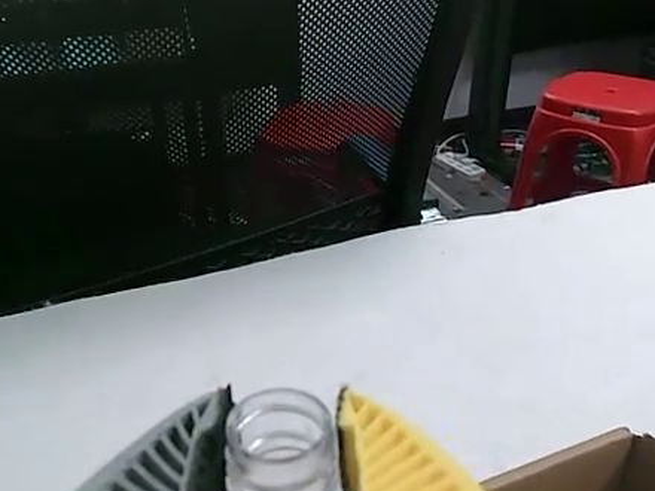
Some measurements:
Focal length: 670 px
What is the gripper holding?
The gripper is holding a clear, round, open-topped container between its fingers.
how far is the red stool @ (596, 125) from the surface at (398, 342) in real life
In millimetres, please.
1340
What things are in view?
Gripper fingers, clear container, white table, cardboard box, black mesh chair, red stool, power strip.
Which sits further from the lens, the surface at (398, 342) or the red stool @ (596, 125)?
red stool @ (596, 125)
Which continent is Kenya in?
Kenya is in Africa.
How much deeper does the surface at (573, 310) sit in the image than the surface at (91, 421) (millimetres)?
66
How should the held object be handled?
Grip gently and keep it upright.
